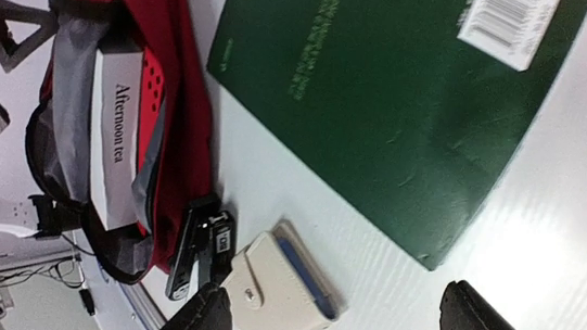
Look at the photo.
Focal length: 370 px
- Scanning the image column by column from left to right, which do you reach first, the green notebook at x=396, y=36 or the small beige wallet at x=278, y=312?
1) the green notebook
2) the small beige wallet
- 2
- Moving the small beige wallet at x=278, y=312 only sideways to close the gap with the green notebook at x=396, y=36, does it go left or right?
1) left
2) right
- 2
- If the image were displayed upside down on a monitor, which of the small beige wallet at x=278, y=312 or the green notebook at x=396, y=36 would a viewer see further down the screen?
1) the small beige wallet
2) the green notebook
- 2
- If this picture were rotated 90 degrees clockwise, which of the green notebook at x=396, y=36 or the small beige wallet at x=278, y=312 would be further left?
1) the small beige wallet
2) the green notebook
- 1
